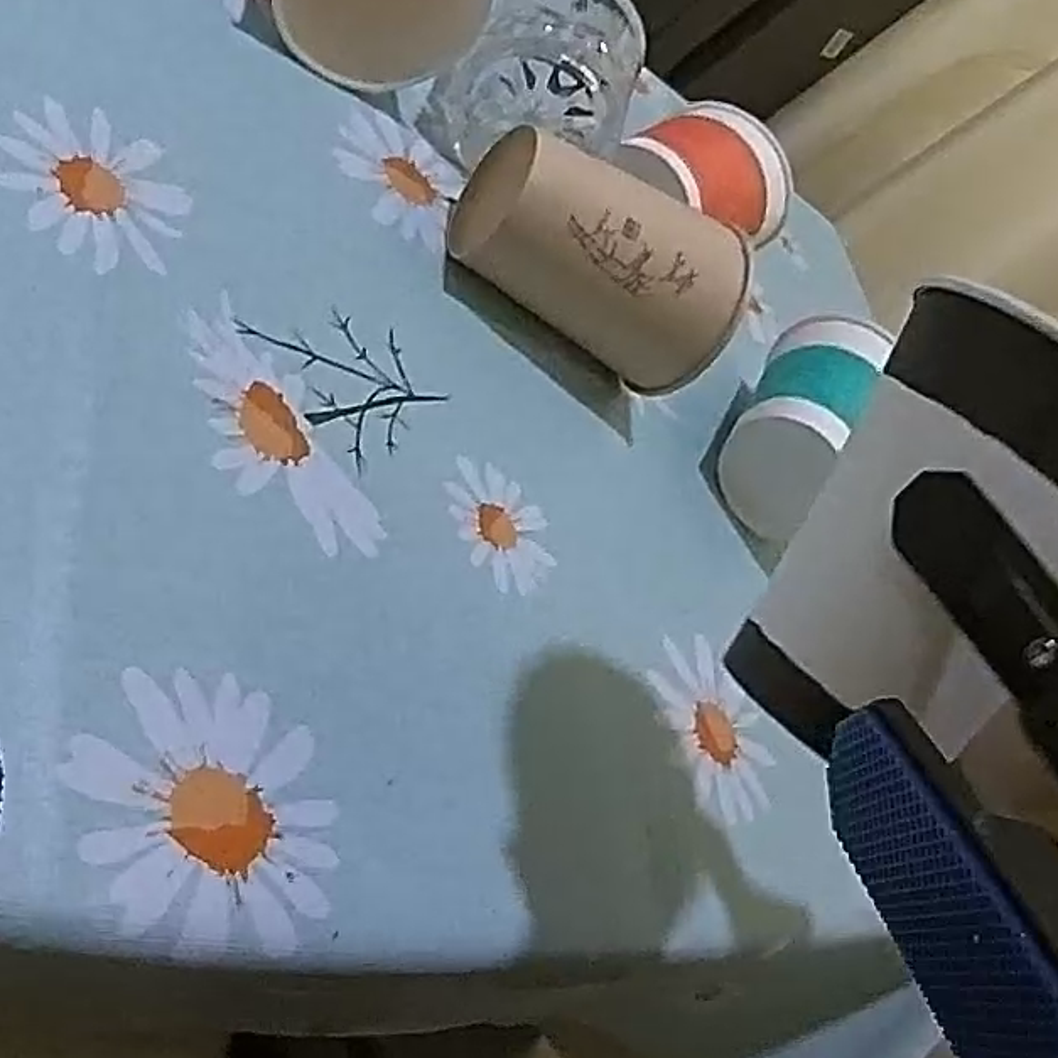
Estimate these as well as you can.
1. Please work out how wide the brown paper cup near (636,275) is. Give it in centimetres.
Probably around 5.7 centimetres.
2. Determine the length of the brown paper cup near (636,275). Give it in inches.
Probably 4.0 inches.
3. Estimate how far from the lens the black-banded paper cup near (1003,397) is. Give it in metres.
Depth: 0.168 metres.
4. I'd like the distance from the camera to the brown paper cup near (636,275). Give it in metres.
About 0.328 metres.
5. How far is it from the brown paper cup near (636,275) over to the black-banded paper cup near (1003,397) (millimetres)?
roughly 169 millimetres
